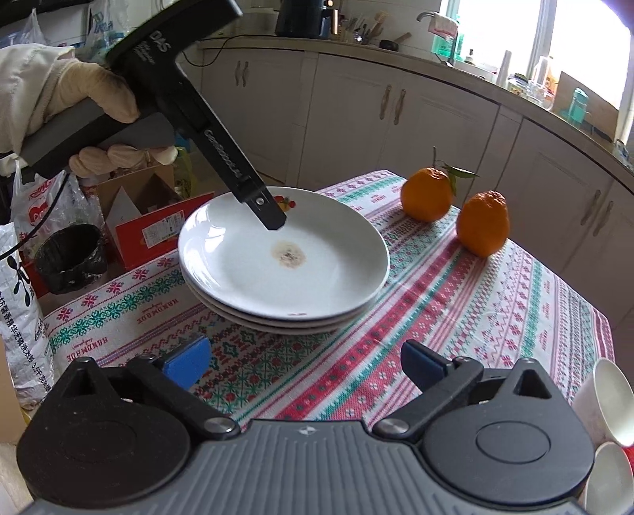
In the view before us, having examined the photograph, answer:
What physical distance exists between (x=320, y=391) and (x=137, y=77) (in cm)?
24.4

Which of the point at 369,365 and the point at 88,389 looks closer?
the point at 88,389

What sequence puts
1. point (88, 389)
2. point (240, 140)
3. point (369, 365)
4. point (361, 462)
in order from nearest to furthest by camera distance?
1. point (361, 462)
2. point (88, 389)
3. point (369, 365)
4. point (240, 140)

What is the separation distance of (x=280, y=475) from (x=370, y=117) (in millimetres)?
1171

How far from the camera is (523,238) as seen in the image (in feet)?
2.727

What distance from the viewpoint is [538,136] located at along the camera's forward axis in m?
0.640

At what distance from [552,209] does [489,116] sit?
0.372 m

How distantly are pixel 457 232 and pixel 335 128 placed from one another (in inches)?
36.23

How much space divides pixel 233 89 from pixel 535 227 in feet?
5.087

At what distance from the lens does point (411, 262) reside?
13.04 inches

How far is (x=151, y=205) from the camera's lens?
0.949 meters

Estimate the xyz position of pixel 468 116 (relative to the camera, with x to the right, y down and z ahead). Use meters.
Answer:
(0.534, -0.516, 0.770)

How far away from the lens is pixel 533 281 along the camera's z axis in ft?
1.173

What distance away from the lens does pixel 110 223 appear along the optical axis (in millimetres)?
824

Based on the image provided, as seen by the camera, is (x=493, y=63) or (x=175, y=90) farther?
(x=493, y=63)

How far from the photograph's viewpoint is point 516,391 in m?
0.065

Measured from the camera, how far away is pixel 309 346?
0.226m

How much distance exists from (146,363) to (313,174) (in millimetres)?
1316

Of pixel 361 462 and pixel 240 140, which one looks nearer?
pixel 361 462

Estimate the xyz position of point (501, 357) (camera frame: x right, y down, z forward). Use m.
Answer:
(0.195, 0.086, 0.241)

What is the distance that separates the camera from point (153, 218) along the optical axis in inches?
27.04

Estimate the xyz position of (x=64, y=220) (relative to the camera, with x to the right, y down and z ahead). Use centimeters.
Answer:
(-85.1, -18.1, 76.3)

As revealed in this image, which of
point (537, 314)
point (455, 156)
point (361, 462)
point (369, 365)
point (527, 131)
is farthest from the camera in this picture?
point (455, 156)
